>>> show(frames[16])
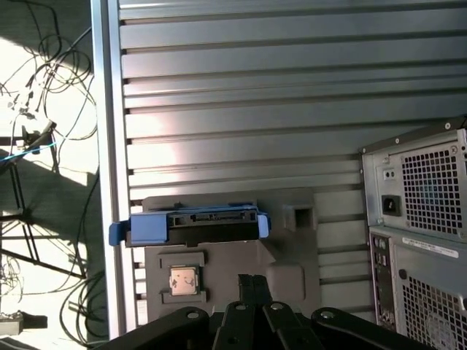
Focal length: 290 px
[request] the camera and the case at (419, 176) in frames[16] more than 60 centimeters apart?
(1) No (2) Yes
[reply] (1)
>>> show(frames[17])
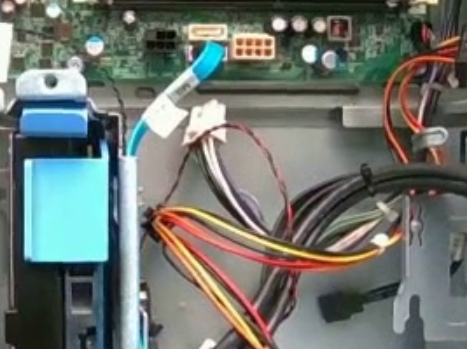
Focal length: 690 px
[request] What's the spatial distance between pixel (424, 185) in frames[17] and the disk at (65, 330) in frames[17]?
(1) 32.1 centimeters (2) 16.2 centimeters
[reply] (2)
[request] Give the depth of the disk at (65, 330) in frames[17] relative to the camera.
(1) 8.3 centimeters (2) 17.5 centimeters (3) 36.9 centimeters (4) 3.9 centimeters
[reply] (2)
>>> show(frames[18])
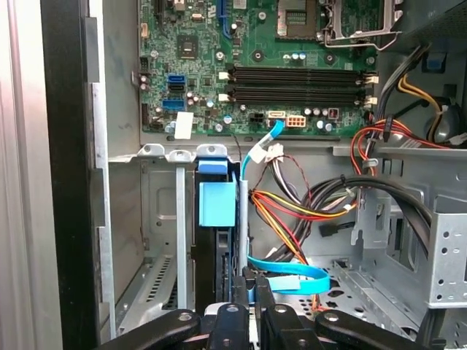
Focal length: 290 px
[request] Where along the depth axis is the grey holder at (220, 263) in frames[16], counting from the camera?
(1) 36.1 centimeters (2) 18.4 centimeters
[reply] (1)
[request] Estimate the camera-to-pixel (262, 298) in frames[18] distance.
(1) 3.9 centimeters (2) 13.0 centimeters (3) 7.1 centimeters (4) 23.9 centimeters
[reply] (2)
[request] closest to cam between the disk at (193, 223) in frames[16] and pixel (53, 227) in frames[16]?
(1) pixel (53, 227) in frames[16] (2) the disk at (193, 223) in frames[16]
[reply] (2)
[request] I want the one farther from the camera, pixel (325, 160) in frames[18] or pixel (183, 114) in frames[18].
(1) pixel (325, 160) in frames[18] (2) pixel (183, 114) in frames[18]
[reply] (1)
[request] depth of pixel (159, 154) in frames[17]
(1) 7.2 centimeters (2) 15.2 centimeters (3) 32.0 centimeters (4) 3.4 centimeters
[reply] (3)
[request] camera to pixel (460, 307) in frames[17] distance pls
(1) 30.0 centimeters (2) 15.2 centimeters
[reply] (1)
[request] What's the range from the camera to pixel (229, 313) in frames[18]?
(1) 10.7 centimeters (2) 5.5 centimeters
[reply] (1)
